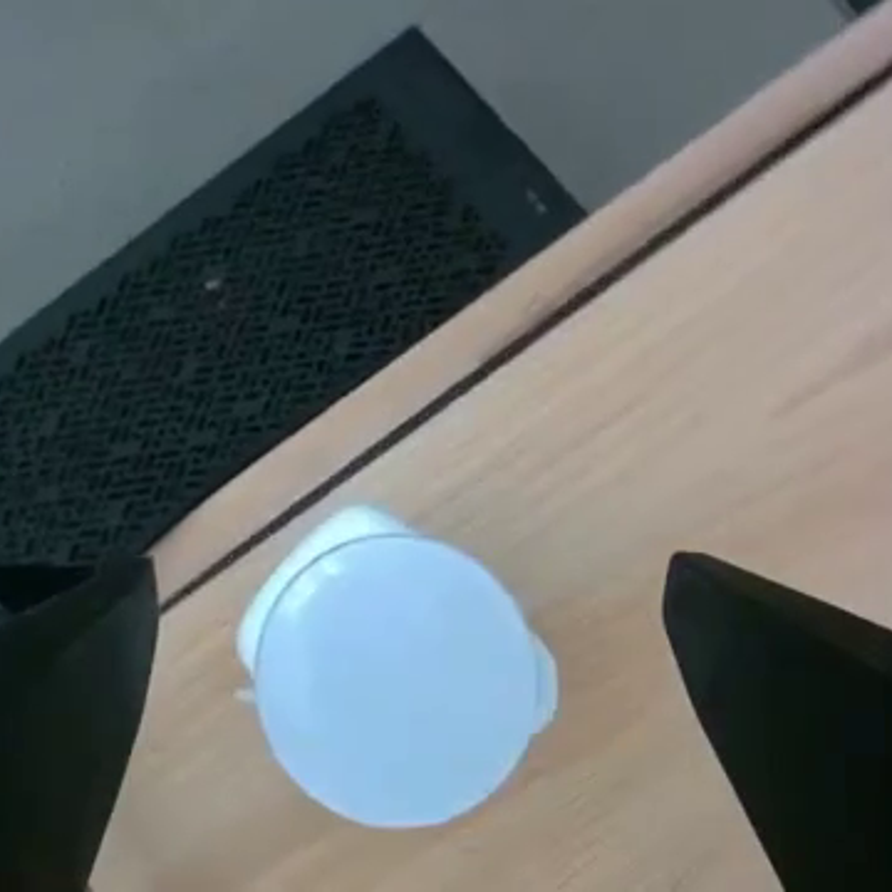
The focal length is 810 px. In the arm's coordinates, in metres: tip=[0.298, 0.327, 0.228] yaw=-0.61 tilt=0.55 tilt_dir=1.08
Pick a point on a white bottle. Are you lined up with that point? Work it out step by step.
White bottle: at (390, 670)
Going straight down, the gripper lands at: (410, 597)
Offset right in the image ≈ -0.003 m
Offset up in the image ≈ -0.011 m
Image right, in the arm's axes = (cos(yaw), sin(yaw)) = (cos(-0.61), sin(-0.61)) = (0.820, -0.573)
Image up, in the arm's axes = (-sin(yaw), cos(yaw)) = (0.573, 0.820)
Move = offset right × image right + offset up × image up = -0.003 × (0.820, -0.573) + (-0.011) × (0.573, 0.820) = (-0.009, -0.007) m
Goal = tip + move = (0.298, 0.327) + (-0.009, -0.007) = (0.289, 0.320) m
Length of the move = √((-0.009)² + (-0.007)²) = 0.011 m
Lined up (within 0.02 m)? 0.011 < 0.02, so yes
